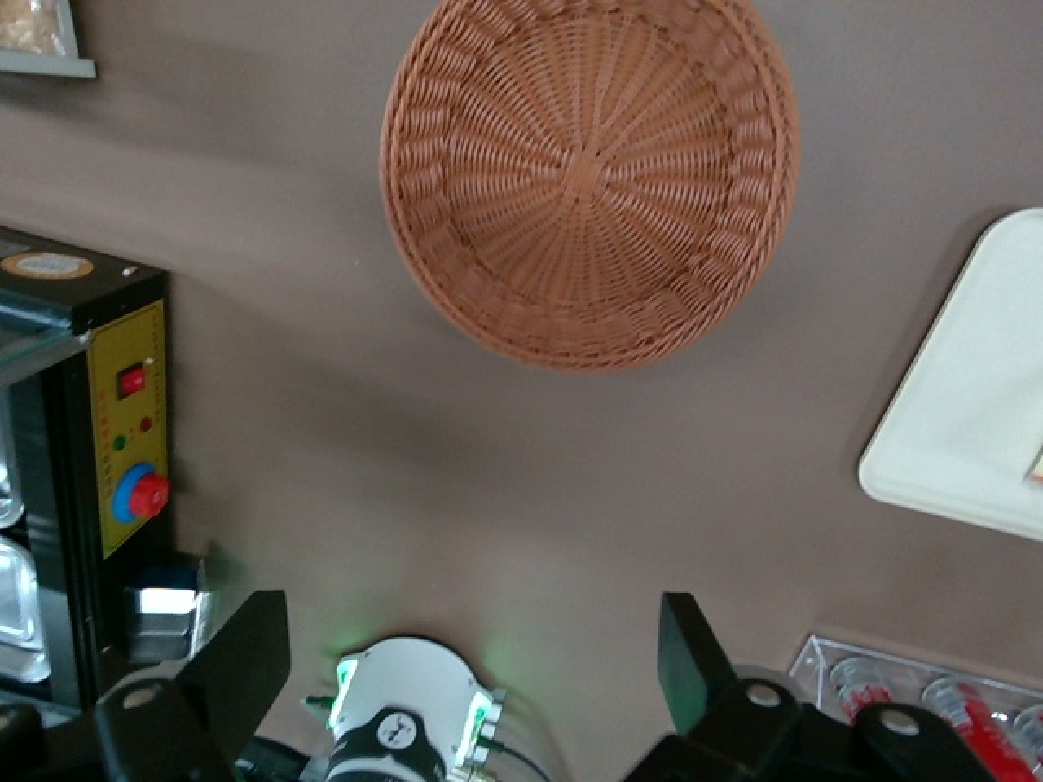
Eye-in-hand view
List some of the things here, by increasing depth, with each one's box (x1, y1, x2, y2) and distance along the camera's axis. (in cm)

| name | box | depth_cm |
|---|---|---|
| round wicker basket | [381, 0, 799, 371] | 48.7 |
| white plastic tray | [859, 209, 1043, 539] | 54.7 |
| red soda can | [922, 676, 1036, 782] | 64.4 |
| red soda can | [830, 657, 893, 722] | 64.9 |
| clear plastic bin | [789, 635, 1043, 779] | 66.7 |

